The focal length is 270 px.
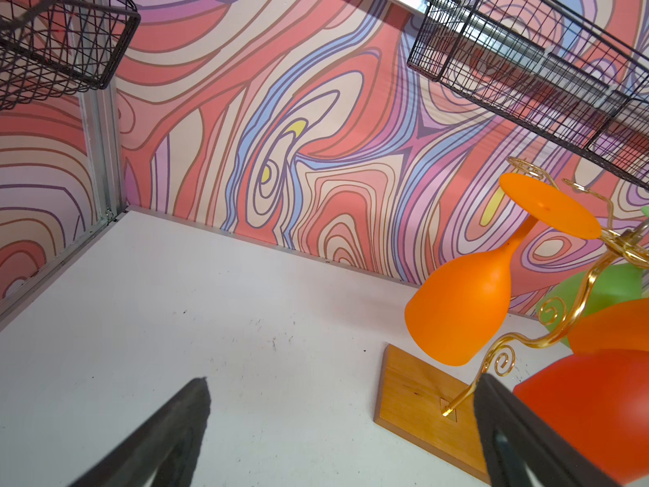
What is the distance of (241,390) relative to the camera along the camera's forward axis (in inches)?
14.04

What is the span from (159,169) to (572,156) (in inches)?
31.93

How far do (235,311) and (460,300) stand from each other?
0.334 metres

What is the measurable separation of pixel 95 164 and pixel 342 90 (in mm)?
443

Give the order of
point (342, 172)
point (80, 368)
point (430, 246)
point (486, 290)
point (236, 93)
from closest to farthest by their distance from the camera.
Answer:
point (486, 290) → point (80, 368) → point (236, 93) → point (342, 172) → point (430, 246)

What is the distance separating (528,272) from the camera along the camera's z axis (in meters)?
0.677

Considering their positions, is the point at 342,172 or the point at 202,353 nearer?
the point at 202,353

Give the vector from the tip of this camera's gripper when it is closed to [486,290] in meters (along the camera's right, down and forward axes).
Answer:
(0.142, -0.009, 0.144)

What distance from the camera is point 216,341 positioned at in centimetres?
39.5

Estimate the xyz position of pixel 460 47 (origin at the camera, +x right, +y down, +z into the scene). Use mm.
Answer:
(217, -293, 420)

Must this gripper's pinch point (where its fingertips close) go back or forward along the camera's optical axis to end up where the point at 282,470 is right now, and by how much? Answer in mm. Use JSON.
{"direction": "forward", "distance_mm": 213}

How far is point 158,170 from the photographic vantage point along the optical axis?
52.5 centimetres

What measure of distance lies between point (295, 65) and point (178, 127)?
22.8 cm

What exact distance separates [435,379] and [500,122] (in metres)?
0.447

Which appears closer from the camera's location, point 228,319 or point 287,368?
point 287,368

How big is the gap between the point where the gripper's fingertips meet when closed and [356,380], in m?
0.356

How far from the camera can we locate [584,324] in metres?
0.250

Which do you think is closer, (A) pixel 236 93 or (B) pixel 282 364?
(B) pixel 282 364

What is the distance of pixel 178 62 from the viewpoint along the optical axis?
0.430 meters

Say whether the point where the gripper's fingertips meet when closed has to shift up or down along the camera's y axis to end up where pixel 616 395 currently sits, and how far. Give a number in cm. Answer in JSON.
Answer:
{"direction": "down", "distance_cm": 5.5}

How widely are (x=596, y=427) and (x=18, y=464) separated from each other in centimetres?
48.3

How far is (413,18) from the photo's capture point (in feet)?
1.333

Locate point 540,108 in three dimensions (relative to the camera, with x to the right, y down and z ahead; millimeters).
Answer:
(392, -228, 473)

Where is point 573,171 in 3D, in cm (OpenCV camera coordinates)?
(51.6, -14.0, 54.0)

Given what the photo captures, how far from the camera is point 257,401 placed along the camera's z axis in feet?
1.157

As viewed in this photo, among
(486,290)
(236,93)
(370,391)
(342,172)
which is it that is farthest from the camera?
(342,172)

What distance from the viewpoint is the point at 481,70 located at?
44.3 centimetres
